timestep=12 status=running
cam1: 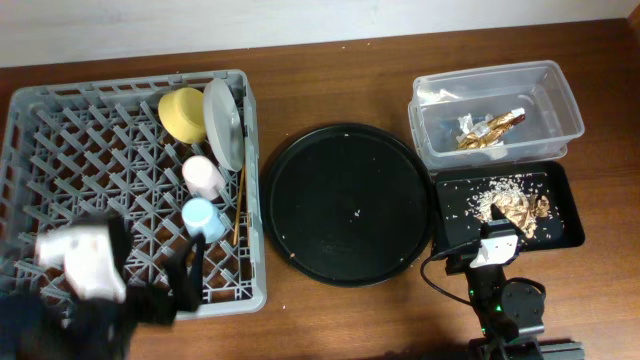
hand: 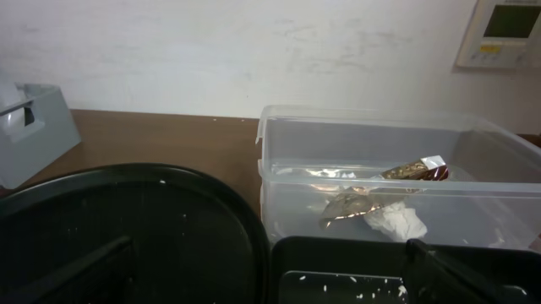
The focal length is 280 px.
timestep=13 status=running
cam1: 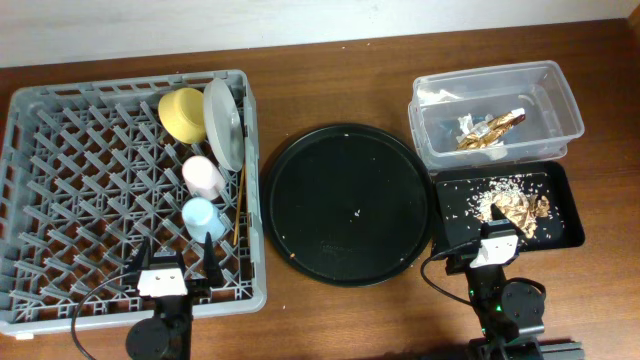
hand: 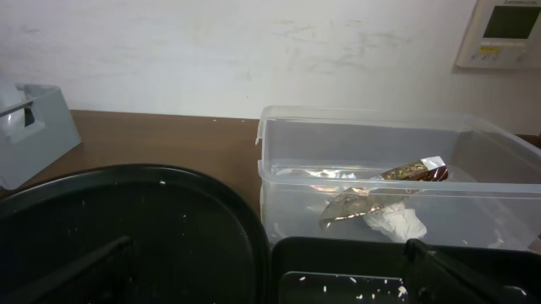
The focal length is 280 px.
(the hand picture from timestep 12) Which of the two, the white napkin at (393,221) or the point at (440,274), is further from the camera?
The white napkin at (393,221)

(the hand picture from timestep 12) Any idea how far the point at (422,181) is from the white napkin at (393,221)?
2.3 inches

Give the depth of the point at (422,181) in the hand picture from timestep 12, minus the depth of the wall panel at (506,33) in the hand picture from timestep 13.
-10.5 inches

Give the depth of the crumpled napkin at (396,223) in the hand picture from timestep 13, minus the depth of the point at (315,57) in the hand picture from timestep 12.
-10.5 inches

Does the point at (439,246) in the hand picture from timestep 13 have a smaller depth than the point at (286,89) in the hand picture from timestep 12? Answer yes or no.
Yes

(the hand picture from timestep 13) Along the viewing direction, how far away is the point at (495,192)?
9.8 inches

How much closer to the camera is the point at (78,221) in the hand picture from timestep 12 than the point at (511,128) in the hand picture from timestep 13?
11.4 inches

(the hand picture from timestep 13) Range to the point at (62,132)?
18.4 inches

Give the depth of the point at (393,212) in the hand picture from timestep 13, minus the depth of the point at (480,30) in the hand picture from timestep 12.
-9.1 inches

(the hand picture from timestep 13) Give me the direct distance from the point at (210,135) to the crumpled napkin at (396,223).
14.9 inches

